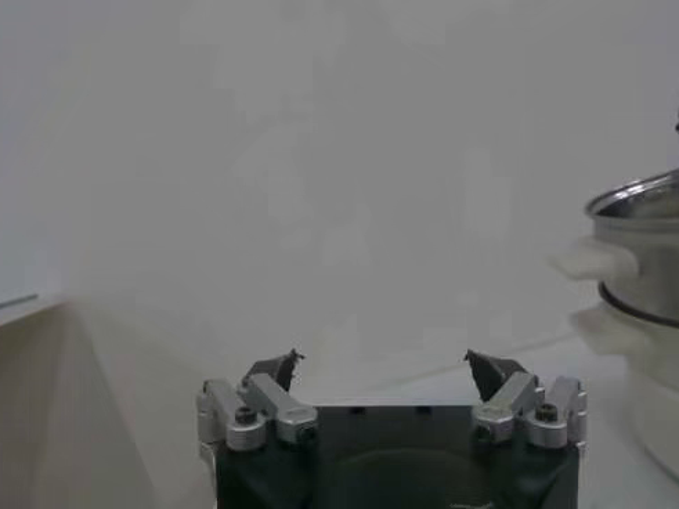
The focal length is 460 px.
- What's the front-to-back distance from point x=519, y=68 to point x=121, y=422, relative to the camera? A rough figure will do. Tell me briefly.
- 0.14 m farther.
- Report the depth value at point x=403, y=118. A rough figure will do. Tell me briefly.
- I'd say 0.63 m.
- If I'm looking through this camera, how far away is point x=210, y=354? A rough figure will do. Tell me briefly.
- It's about 0.71 m away.
